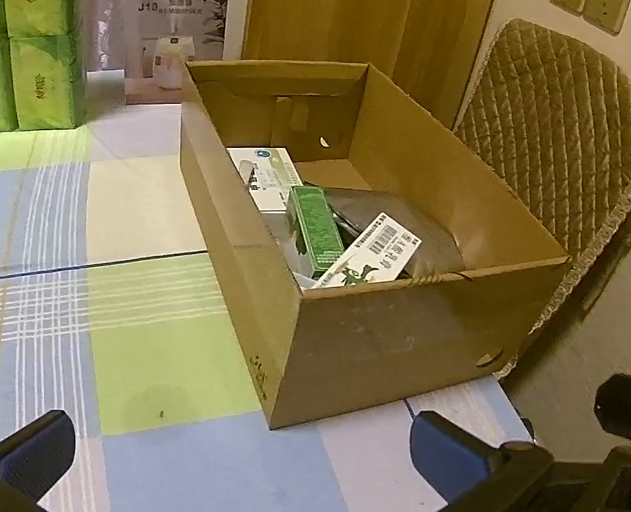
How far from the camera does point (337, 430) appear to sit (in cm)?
34.4

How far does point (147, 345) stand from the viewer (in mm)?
367

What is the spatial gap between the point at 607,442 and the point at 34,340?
90.8 centimetres

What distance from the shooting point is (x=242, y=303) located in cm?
36.0

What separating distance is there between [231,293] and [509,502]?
1.058ft

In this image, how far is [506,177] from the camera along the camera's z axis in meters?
0.872

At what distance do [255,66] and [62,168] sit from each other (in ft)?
0.782

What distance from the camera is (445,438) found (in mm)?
114

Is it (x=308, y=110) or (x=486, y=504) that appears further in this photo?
(x=308, y=110)

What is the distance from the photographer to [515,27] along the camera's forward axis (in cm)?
81.3

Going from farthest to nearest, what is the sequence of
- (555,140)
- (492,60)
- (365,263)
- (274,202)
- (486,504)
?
(492,60) → (555,140) → (274,202) → (365,263) → (486,504)

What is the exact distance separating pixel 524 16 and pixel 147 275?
0.838 meters

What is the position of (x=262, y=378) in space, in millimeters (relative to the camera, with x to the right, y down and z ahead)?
(-35, 82, 336)

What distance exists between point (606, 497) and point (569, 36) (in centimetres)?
86.3

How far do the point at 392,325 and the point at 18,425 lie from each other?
25.3cm

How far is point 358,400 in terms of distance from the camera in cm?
34.3

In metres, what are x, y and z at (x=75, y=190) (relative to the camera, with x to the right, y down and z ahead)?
(-0.246, -0.071, 0.490)

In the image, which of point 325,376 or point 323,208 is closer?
point 325,376

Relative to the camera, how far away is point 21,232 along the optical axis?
429mm

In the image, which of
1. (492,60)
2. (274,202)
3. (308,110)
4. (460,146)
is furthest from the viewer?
(492,60)

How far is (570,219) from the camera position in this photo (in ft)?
2.442

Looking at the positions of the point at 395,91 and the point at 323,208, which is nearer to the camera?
the point at 323,208

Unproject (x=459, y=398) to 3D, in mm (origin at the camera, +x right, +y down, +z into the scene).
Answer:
(116, 110, 386)
